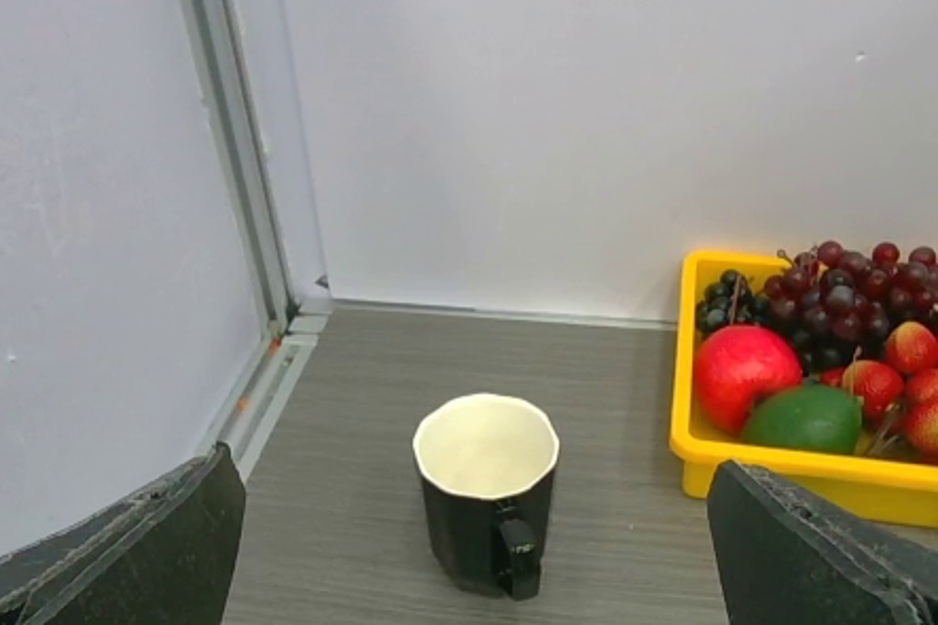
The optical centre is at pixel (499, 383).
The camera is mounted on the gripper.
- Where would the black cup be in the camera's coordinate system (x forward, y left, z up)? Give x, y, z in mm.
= (511, 9, -42)
